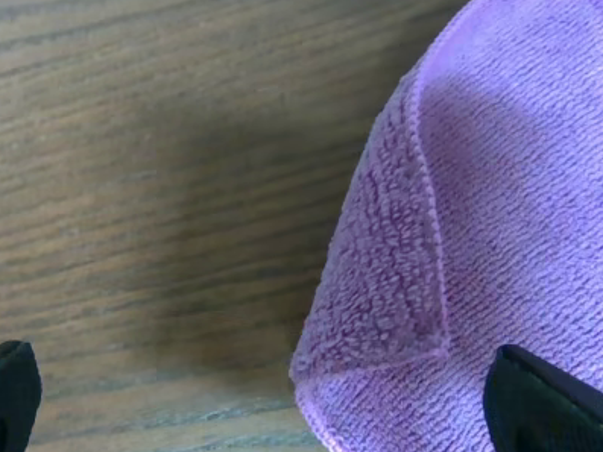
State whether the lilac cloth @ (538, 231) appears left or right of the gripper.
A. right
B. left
A.
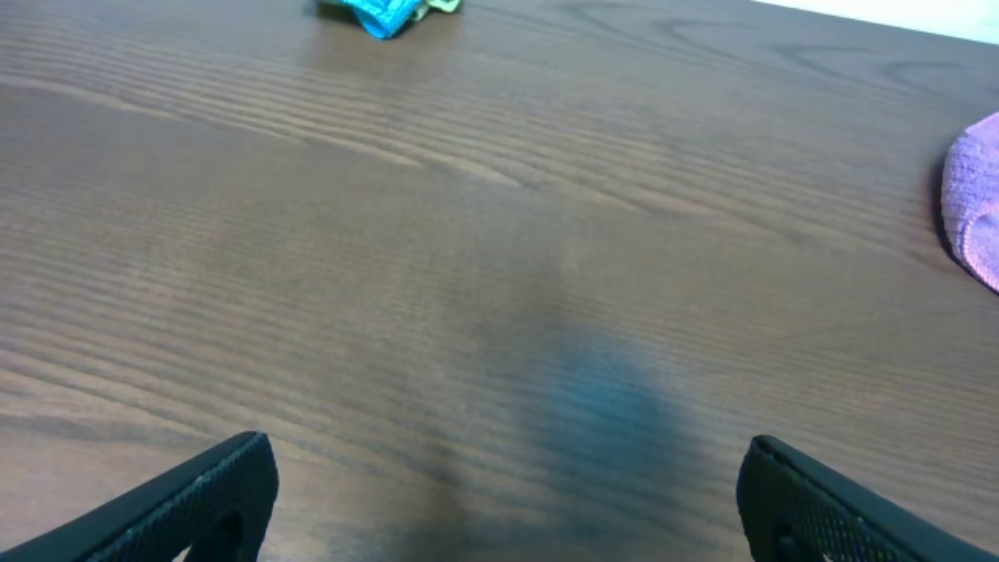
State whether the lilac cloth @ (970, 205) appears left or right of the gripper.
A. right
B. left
A.
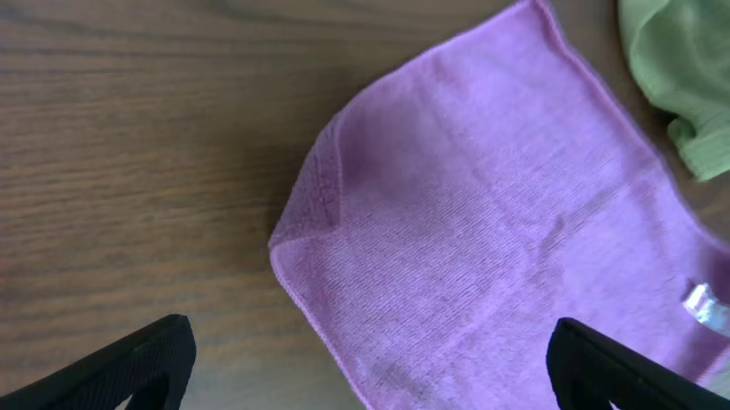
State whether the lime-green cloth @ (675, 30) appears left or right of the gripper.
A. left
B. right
B.
